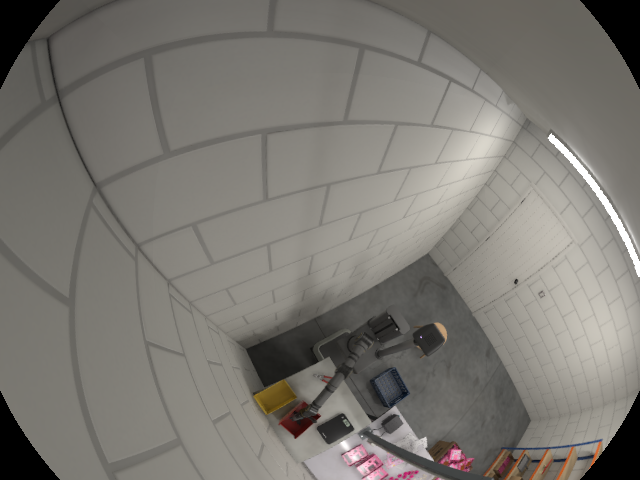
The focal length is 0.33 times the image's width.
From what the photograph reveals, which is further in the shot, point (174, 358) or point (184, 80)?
point (174, 358)

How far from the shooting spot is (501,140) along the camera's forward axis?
1265 mm

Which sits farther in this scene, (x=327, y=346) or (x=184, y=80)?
(x=327, y=346)

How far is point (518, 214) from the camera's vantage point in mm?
1736

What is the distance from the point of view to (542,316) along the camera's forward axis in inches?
61.33

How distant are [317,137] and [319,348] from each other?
2.00 meters

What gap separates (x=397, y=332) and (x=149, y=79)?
60.98 inches

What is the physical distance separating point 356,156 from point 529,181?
2399 mm

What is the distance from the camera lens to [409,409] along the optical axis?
1.81 m

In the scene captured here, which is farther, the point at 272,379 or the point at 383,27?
the point at 272,379

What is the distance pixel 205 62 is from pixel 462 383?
3.63 m

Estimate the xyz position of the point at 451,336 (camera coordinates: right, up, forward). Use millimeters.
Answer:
(1888, -1386, 2440)

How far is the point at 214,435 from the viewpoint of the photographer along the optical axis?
348 millimetres

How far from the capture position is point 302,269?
44.48 inches

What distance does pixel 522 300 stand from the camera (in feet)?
6.08

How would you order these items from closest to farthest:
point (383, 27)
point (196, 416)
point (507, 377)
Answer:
point (383, 27) → point (196, 416) → point (507, 377)

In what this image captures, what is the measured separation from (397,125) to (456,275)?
3.08 meters

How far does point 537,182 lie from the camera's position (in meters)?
1.40

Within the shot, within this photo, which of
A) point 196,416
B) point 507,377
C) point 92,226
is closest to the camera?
point 92,226

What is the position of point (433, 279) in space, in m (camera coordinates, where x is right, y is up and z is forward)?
(1.782, -0.620, 2.985)

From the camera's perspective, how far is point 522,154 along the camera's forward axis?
4.782 ft

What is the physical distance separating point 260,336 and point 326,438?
3.802ft

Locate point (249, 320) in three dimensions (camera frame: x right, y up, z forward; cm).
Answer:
(-49.2, -56.2, 136.0)
